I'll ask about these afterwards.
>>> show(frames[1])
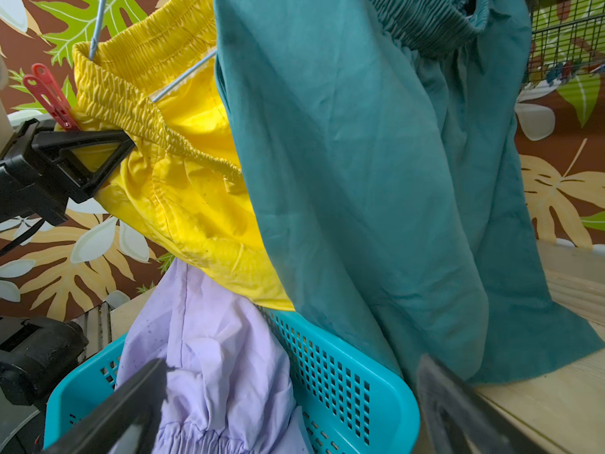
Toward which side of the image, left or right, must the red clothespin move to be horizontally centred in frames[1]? Right.
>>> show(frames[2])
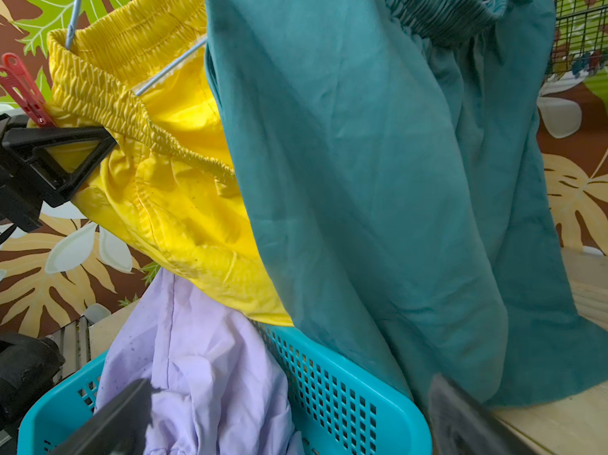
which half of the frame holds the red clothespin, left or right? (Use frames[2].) Left.
